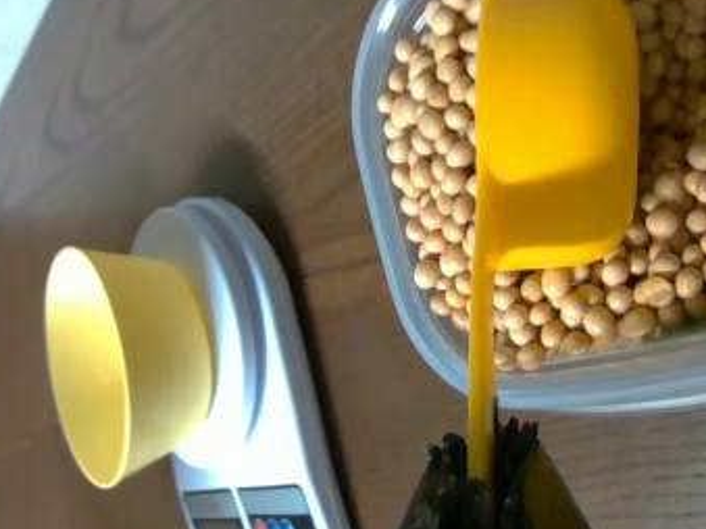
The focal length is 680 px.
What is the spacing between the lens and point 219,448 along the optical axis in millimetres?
375

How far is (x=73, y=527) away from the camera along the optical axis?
2.305ft

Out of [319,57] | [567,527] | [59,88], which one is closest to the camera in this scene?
[567,527]

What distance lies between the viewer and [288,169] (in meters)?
0.355

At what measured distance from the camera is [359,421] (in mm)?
327

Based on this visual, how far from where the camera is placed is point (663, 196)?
0.142 m

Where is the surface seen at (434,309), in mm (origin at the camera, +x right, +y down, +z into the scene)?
(22, 12, 177)

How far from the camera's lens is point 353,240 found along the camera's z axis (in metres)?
0.318

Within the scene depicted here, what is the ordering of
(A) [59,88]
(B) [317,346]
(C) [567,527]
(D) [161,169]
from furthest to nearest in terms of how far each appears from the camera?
(A) [59,88]
(D) [161,169]
(B) [317,346]
(C) [567,527]

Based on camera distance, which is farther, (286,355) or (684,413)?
(286,355)

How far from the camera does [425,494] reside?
8.4 cm

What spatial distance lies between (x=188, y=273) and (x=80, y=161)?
11.66 inches

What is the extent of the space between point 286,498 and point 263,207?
151mm

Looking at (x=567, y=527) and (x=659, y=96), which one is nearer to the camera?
(x=567, y=527)

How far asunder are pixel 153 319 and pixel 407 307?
18.2 cm

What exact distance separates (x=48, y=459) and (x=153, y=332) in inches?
19.73

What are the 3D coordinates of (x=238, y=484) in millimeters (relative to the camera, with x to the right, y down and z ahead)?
(-60, 118, 381)

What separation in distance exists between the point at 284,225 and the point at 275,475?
126 millimetres

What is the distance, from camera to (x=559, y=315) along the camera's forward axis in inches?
6.16

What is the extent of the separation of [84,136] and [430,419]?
16.69 inches

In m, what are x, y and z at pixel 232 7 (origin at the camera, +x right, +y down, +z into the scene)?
(-0.065, -0.142, 0.386)

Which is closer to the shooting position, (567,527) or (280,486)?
(567,527)

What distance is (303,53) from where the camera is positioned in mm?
337
